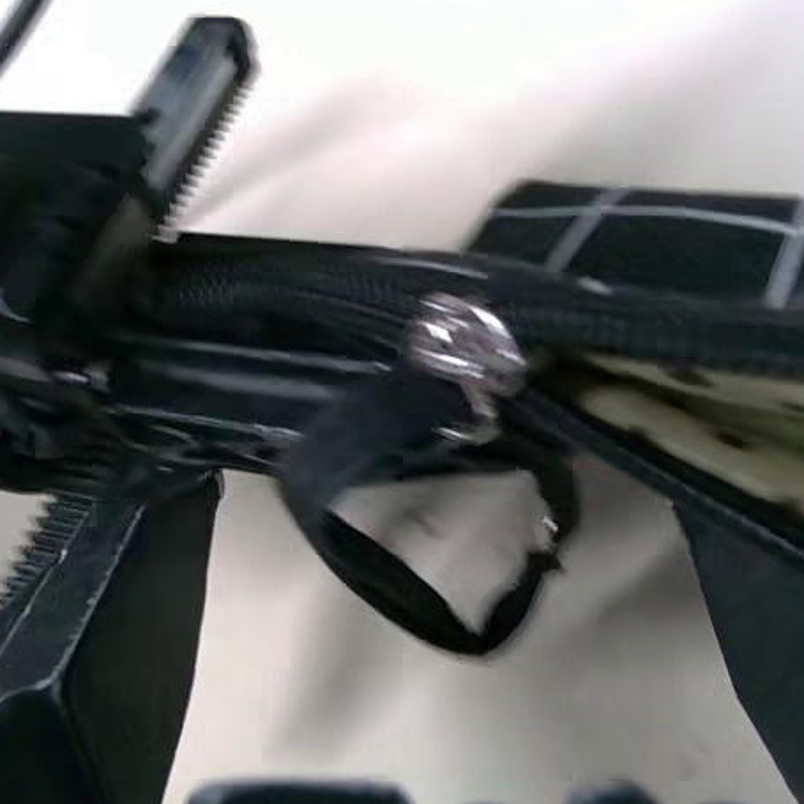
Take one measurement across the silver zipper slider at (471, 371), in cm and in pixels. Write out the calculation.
Real size ~ 1.7 cm
Endpoints: (437, 294), (499, 433)
Size in pixels = sqrt((499 - 437)**2 + (433 - 294)**2) = 152 px
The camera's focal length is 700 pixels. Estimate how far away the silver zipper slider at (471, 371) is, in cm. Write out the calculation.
Distance from the camera = focal length * real size / size in pixels = 700 * 1.7 / 152 = 7.8 cm
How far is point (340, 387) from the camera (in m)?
0.083
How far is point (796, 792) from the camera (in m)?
0.072
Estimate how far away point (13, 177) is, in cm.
8.9
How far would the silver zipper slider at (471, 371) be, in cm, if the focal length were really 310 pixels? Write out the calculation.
Distance from the camera = focal length * real size / size in pixels = 310 * 1.7 / 152 = 3.5 cm
